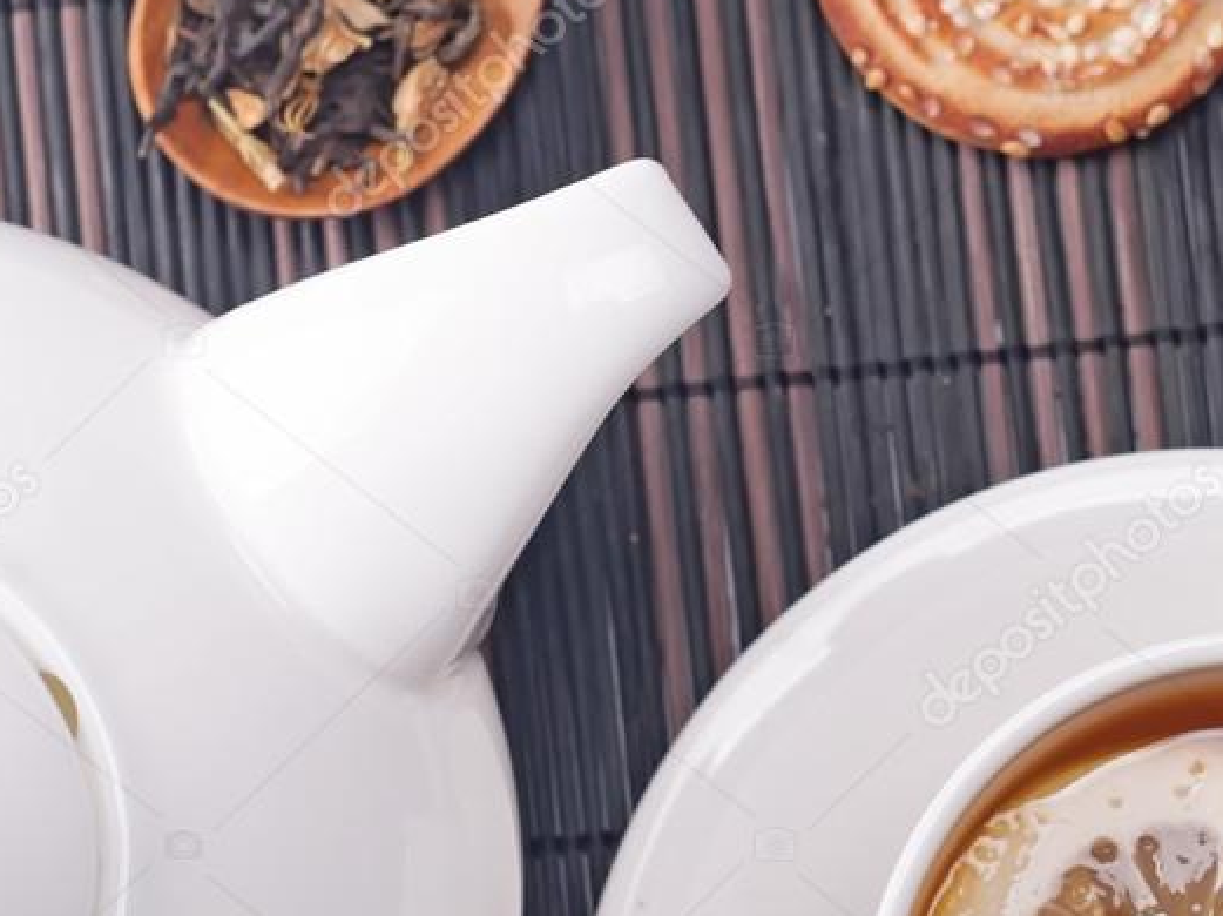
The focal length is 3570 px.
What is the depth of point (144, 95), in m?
0.449
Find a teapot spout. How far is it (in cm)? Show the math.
Position in the image: (435, 405)
Edge pixels: (252, 560), (679, 198)
Size in the image = sqrt((679 - 252)^2 + (560 - 198)^2) = 560 px
True size ≈ 5.4 cm
Depth = focal length * true size / size in the image = 3570 * 5.4 / 560 = 34.4 cm
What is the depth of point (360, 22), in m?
0.442
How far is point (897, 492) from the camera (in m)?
0.454
